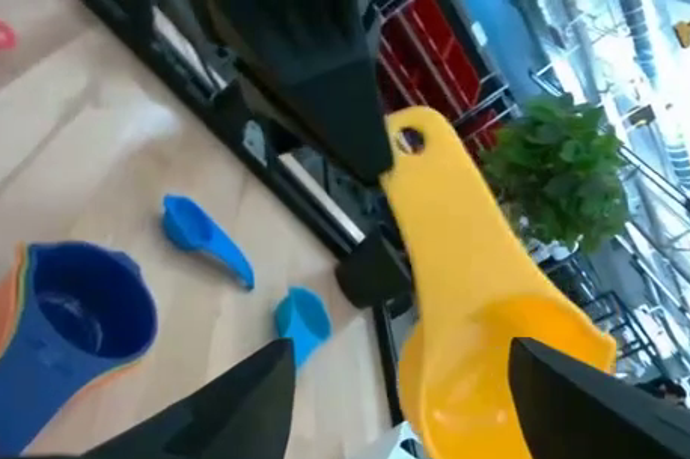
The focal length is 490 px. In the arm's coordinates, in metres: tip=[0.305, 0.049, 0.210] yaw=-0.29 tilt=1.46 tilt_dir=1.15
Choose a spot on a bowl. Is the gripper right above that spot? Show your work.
Bowl: pixel (488, 375)
Spot straight below the gripper: below the picture
Gap right in the picture ≈ 0.053 m
Gap up in the picture ≈ 0.039 m
Picture right, in the arm's axes = (cos(yaw), sin(yaw)) = (cos(-0.29), sin(-0.29)) = (0.958, -0.286)
Picture up, in the arm's axes = (-sin(yaw), cos(yaw)) = (0.286, 0.958)
Move = gap right × picture right + gap up × picture up = 0.053 × (0.958, -0.286) + 0.039 × (0.286, 0.958) = (0.062, 0.022) m
Target = tip + move = (0.305, 0.049) + (0.062, 0.022) = (0.367, 0.071) m
Distance to move = √(0.062² + 0.022²) = 0.066 m
Lined up (within 0.02 m)? 0.066 ≥ 0.02, so no
